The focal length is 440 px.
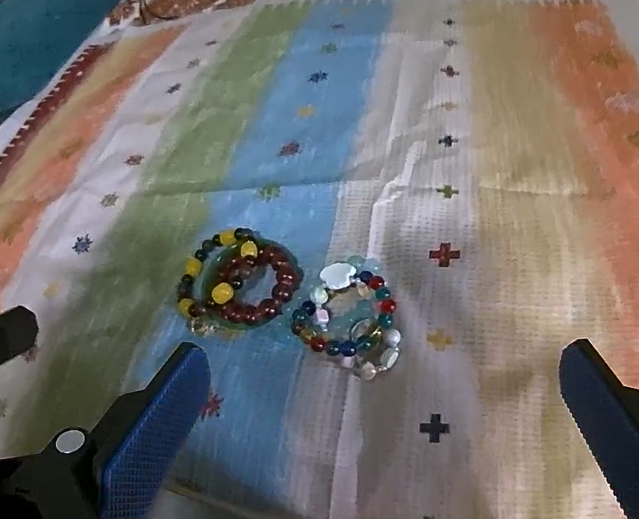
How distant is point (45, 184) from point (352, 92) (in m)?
0.385

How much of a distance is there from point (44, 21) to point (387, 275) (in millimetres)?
858

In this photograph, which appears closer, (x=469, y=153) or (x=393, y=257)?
(x=393, y=257)

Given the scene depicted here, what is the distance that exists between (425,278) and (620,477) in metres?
0.212

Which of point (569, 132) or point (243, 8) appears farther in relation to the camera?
point (243, 8)

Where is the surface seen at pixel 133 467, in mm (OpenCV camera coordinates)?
(-39, 42, 77)

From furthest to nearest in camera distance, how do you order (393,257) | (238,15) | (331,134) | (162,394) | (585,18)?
1. (238,15)
2. (585,18)
3. (331,134)
4. (393,257)
5. (162,394)

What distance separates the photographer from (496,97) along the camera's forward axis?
0.368 m

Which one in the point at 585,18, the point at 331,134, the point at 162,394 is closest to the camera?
the point at 162,394

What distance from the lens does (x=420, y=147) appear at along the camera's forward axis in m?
0.348

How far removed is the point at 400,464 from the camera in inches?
8.48

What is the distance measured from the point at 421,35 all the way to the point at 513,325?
0.372 metres

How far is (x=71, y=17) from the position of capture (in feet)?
2.298

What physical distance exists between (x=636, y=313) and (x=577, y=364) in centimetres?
18.4

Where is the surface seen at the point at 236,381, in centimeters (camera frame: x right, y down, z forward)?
(-5.4, 7.7, 27.1)

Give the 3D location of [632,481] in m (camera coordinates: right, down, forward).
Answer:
(0.059, 0.046, 0.062)

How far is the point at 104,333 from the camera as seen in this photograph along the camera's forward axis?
0.312 metres

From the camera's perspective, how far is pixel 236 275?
31.9 cm

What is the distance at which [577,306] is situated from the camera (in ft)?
0.783

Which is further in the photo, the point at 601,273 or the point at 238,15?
the point at 238,15

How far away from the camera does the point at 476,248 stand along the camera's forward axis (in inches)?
10.96

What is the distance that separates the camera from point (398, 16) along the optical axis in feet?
1.648

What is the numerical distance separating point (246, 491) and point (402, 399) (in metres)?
0.107
